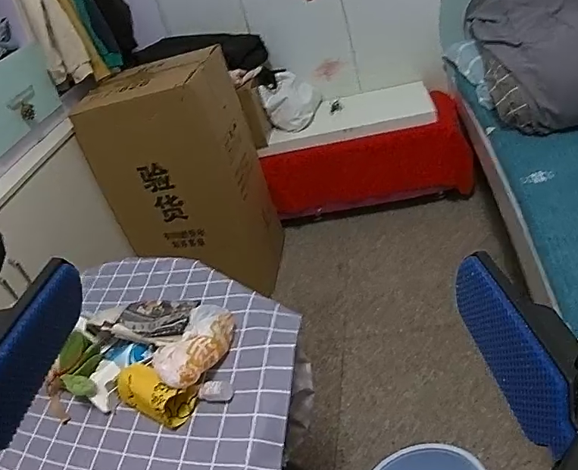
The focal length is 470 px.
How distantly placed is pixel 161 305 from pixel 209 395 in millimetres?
198

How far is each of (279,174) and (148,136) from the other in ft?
1.932

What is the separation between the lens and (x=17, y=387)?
8.0 centimetres

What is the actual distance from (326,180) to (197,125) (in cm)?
63.1

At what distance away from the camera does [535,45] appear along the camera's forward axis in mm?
1152

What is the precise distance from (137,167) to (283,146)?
57.5 centimetres

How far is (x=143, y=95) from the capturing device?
121.0 centimetres

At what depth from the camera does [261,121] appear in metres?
1.705

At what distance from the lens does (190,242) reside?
1.554 meters

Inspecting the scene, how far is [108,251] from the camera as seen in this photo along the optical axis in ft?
4.916

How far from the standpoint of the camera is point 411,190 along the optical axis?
174.6 cm

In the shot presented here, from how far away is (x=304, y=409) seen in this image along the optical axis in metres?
0.638

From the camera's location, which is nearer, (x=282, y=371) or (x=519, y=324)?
(x=519, y=324)

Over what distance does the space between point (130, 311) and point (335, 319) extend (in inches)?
37.87

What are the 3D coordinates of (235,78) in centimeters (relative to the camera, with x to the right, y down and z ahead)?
(-18.7, -54.7, 157.3)

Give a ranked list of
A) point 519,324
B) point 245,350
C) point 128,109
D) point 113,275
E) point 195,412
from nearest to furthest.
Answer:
point 519,324
point 195,412
point 245,350
point 113,275
point 128,109

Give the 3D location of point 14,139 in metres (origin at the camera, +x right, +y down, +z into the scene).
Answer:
(-0.821, -0.248, 1.204)

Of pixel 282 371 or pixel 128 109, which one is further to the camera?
pixel 128 109

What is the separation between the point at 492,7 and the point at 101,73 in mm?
1421

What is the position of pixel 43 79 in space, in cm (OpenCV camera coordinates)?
(-80.2, -47.2, 130.8)

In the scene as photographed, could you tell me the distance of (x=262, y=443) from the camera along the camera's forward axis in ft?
1.584

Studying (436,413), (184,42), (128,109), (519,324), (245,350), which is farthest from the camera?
(184,42)

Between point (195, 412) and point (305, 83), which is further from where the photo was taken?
point (305, 83)
